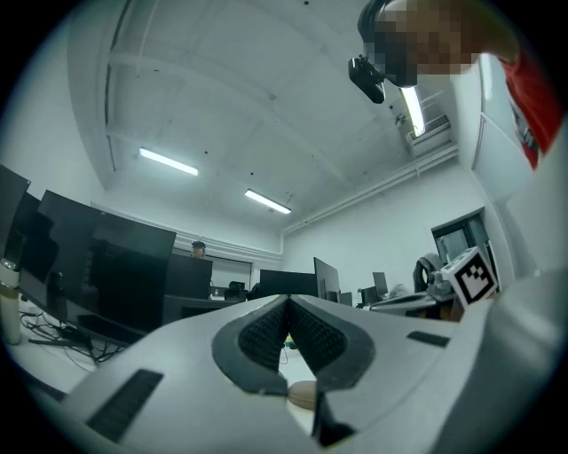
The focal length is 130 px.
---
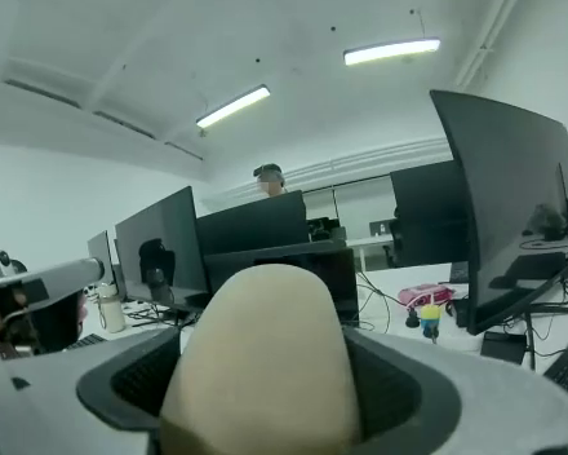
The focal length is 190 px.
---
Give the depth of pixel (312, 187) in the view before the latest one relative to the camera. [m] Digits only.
3.26
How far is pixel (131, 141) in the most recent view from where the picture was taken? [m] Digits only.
2.63
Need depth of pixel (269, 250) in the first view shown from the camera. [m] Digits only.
4.08
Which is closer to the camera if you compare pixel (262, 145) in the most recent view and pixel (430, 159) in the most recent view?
pixel (430, 159) in the most recent view
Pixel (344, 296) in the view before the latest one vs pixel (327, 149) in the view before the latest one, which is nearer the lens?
pixel (344, 296) in the view before the latest one
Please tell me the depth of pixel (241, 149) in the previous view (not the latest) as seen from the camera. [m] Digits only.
2.34
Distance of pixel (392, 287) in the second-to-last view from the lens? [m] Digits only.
1.90
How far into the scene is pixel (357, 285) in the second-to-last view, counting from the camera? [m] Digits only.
2.37
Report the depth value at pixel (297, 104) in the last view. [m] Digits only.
3.21
